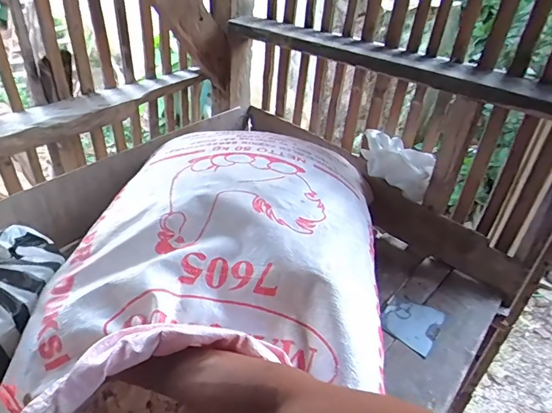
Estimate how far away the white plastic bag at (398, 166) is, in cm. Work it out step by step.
Edges: (361, 149), (429, 183)
True span: about 17.5 cm
Span in pixels = sqrt((429 - 361)^2 + (183 - 149)^2) = 76 px
Focal length: about 420 px
Depth = focal length * true span / span in pixels = 420 * 17.5 / 76 = 96.7 cm
